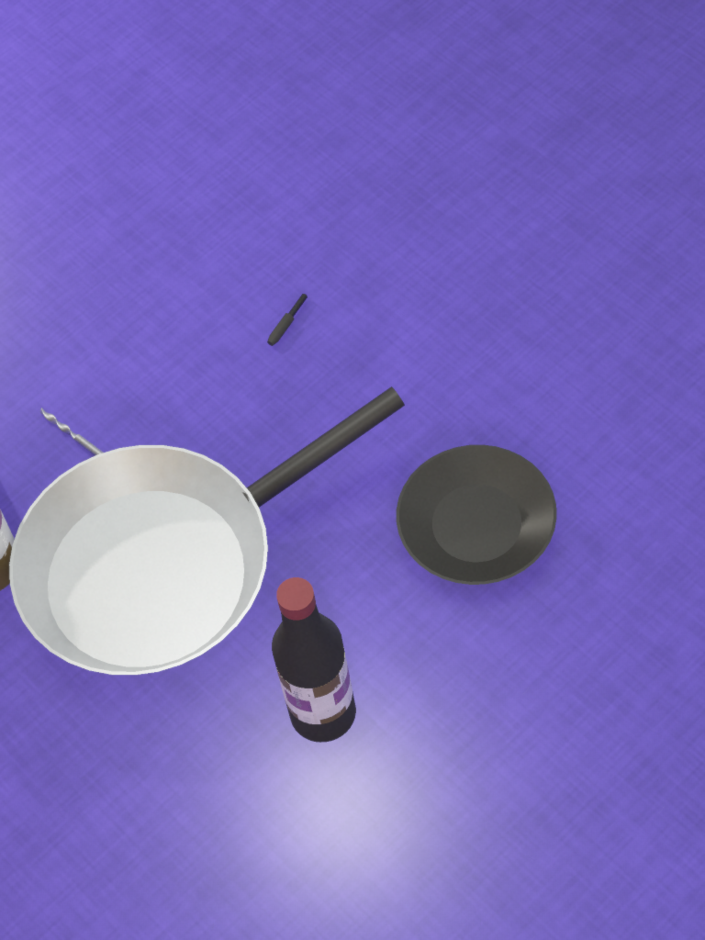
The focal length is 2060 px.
The range from the camera to the bottle at (x=311, y=665) is 1.7 metres.
The pan at (x=153, y=550) is at a depth of 1.9 metres.
The camera depth at the spot at (x=479, y=732) is 1.8 metres.
Seen from the camera, the plate at (x=476, y=514) lies at a depth of 1.9 metres.
The distance between the lens and the spot at (x=544, y=720) is 1.8 metres.
In camera coordinates, the spot at (x=69, y=596) has a depth of 1.9 metres.
Seen from the camera, the spot at (x=198, y=502) lies at a depth of 2.0 metres.
In this image, the depth of the spot at (x=459, y=788) is roughly 1.8 metres.
